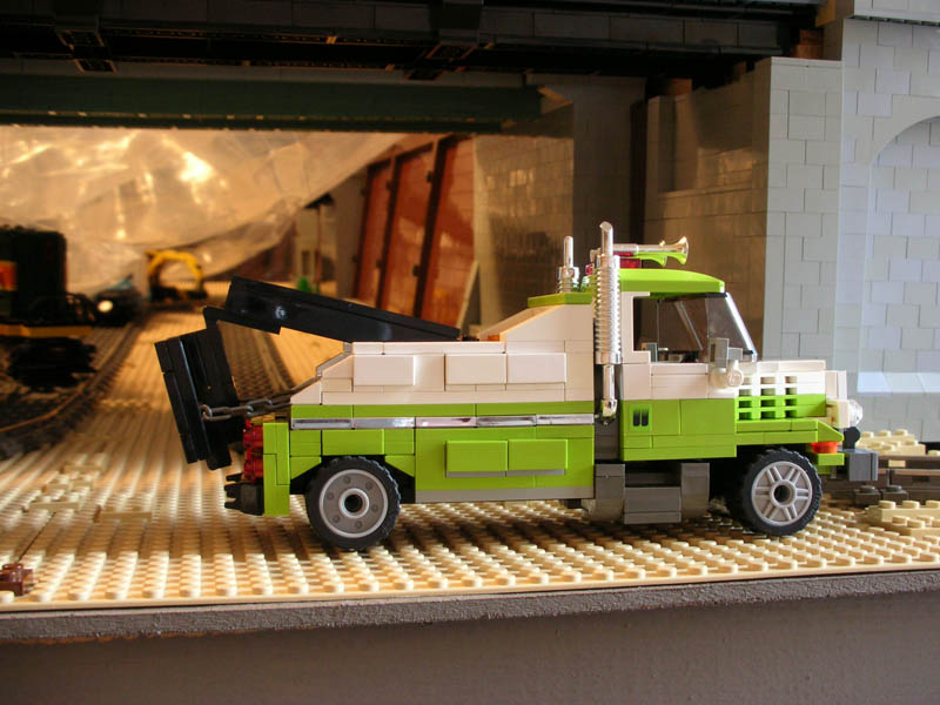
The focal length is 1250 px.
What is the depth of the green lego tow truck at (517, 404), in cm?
35.3
